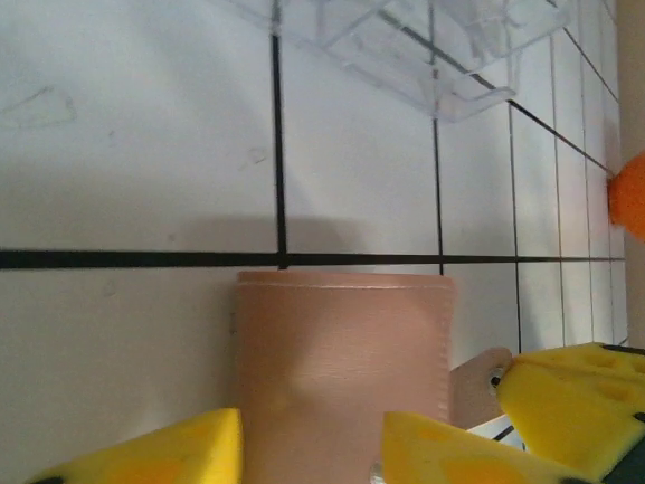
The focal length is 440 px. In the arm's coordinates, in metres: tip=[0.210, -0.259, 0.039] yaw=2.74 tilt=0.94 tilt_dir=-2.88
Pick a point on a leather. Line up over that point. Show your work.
Leather: pixel (342, 349)
Spot straight below the gripper: (272, 421)
Offset right in the picture ≈ 0.015 m
Offset up in the picture ≈ 0.016 m
Picture right, in the arm's axes = (cos(yaw), sin(yaw)) = (cos(2.74), sin(2.74)) = (-0.920, 0.391)
Picture up, in the arm's axes = (-sin(yaw), cos(yaw)) = (-0.391, -0.920)
Move = offset right · picture right + offset up · picture up = 0.015 · (-0.920, 0.391) + 0.016 · (-0.391, -0.920) = (-0.020, -0.009) m
Target = tip + move = (0.210, -0.259) + (-0.020, -0.009) = (0.190, -0.268) m
Length of the move = √((-0.020)² + (-0.009)²) = 0.022 m
Lined up to begin with (within 0.02 m)? 0.022 ≥ 0.02, so no
